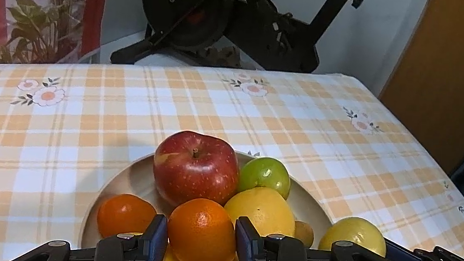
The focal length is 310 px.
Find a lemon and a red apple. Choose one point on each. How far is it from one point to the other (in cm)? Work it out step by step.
Lemon: at (357, 230), depth ≈ 16.7 cm
Red apple: at (193, 164), depth ≈ 21.0 cm
Difference across the image ≈ 10.7 cm
Depth difference = 21.0 − 16.7 = 4.3 cm
Straight-line distance = √(difference across the image² + depth difference²) = √(10.7² + 4.3²) = 11.5 cm
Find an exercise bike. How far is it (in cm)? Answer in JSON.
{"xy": [193, 6], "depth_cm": 119.8}
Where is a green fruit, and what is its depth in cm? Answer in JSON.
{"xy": [260, 172], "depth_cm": 23.6}
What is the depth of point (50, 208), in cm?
22.5
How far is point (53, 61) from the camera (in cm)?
80.1
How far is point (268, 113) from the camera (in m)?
0.383
